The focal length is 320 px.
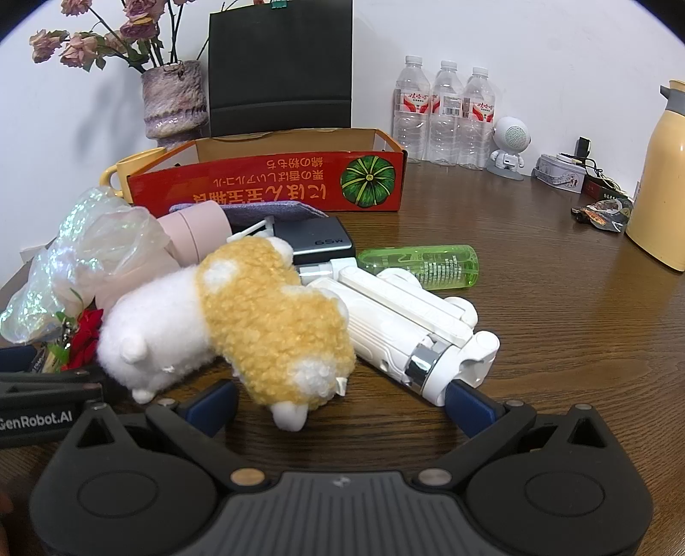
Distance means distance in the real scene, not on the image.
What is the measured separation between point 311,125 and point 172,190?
10.85 inches

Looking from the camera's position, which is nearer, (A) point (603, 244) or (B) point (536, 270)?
(B) point (536, 270)

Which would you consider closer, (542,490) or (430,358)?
(542,490)

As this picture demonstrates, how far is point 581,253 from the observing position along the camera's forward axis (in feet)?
0.966

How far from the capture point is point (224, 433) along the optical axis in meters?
0.135

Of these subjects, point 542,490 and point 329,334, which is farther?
point 329,334

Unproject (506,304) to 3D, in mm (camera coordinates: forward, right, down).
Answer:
(215, 121, -3)

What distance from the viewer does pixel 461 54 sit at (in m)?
0.453

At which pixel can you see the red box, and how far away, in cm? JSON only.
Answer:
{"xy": [266, 184], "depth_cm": 31.2}

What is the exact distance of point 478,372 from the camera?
14.1cm

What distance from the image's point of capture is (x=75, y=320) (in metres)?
0.125

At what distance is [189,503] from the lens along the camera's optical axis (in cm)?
4.5

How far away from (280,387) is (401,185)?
27.4 centimetres

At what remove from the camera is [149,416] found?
0.240ft

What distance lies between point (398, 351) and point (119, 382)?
0.456 feet

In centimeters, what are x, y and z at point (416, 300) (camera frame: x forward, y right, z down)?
(16.4, 3.9, -0.4)

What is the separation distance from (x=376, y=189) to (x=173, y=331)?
26.2 cm

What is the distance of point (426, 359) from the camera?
0.452 ft

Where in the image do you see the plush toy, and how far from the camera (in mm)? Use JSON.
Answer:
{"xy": [240, 317], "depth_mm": 129}
